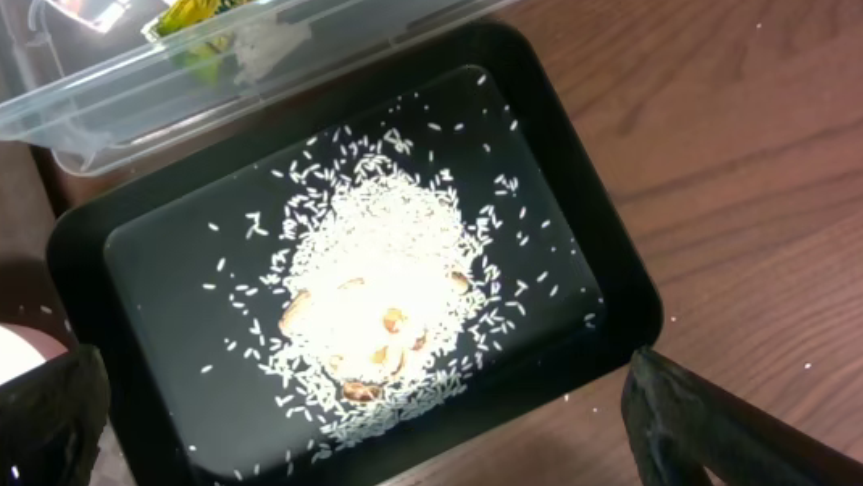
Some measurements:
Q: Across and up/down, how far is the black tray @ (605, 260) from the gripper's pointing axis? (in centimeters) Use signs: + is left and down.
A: -13.2, 7.3
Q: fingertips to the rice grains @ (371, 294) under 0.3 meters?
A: yep
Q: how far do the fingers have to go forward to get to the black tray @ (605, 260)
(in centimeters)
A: 17.1
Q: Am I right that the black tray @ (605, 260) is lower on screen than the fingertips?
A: nope
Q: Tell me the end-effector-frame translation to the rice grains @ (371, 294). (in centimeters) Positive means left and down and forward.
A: -0.6, 9.6, 17.3
